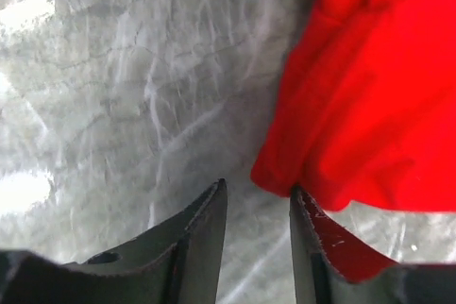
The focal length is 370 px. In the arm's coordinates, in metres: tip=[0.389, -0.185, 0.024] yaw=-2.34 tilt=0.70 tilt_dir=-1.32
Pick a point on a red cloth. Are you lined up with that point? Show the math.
Red cloth: at (428, 96)
Spot straight below the gripper: (252, 186)
Gap right in the picture ≈ 0.072 m
Gap up in the picture ≈ 0.036 m
Picture right, in the arm's axes = (cos(yaw), sin(yaw)) = (cos(-2.34), sin(-2.34)) = (-0.696, -0.718)
Picture up, in the arm's axes = (-sin(yaw), cos(yaw)) = (0.718, -0.696)
Move = gap right · picture right + gap up · picture up = 0.072 · (-0.696, -0.718) + 0.036 · (0.718, -0.696) = (-0.024, -0.077) m
Target = tip + move = (0.389, -0.185) + (-0.024, -0.077) = (0.365, -0.262) m
Distance to move = √((-0.024)² + (-0.077)²) = 0.081 m
Lined up (within 0.02 m)? 0.081 ≥ 0.02, so no
